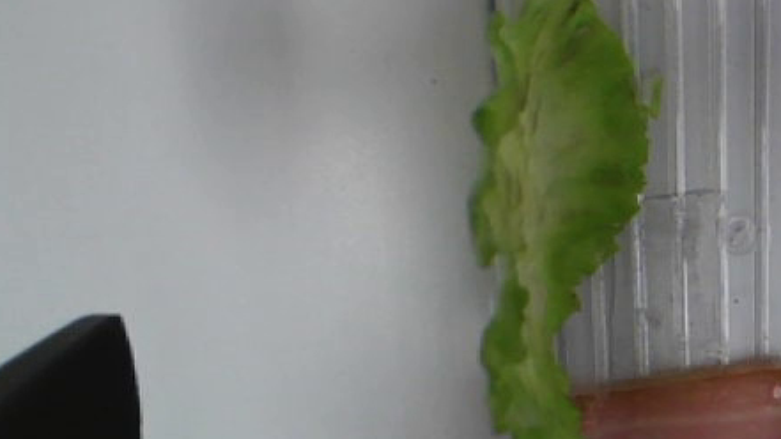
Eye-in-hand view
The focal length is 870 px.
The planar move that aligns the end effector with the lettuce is 2.0 centimetres to the right and 0.2 centimetres up.
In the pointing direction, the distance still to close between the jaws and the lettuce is 9.7 centimetres.
